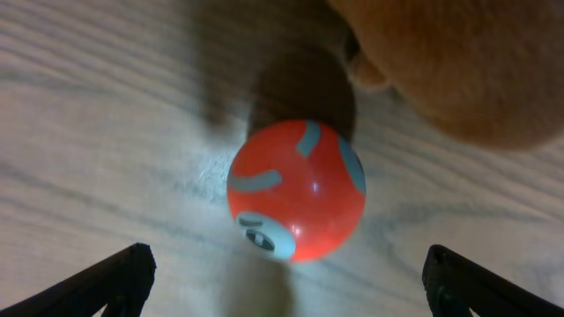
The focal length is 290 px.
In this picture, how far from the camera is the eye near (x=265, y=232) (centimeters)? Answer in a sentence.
The eye near (x=265, y=232) sits about 10.3 centimetres away.
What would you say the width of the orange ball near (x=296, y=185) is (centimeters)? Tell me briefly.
Approximately 5.2 centimetres.
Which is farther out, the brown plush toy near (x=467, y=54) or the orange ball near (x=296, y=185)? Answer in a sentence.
That's the orange ball.
